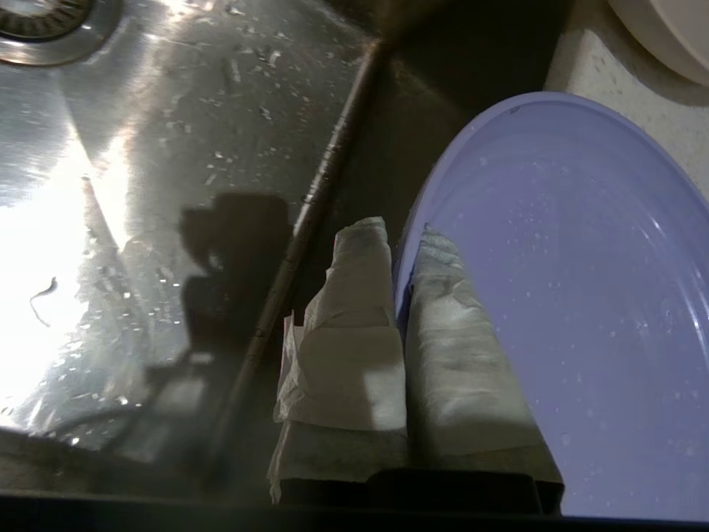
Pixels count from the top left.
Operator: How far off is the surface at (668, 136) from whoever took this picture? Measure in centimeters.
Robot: Its depth is about 22.9 cm.
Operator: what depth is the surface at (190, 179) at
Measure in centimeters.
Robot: Maybe 34.1 cm.
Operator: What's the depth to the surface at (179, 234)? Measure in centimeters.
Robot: 33.5 cm.
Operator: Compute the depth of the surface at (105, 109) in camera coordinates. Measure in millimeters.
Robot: Looks like 321 mm.
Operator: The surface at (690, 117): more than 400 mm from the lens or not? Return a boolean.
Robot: false
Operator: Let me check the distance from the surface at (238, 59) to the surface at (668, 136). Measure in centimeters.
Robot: I get 29.0 cm.
